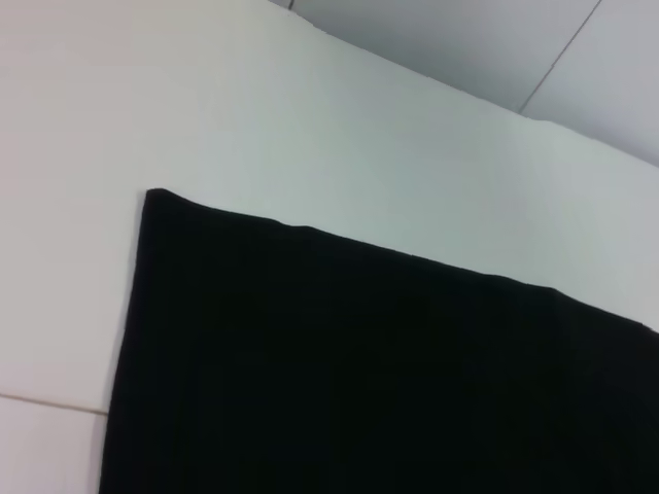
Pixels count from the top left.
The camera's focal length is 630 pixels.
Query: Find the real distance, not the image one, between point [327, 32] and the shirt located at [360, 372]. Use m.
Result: 0.523
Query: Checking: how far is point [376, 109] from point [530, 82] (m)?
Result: 0.309
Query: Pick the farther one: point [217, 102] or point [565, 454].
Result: point [217, 102]
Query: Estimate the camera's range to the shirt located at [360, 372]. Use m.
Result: 0.365
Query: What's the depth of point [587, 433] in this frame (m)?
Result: 0.411
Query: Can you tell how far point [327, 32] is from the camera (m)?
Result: 0.766
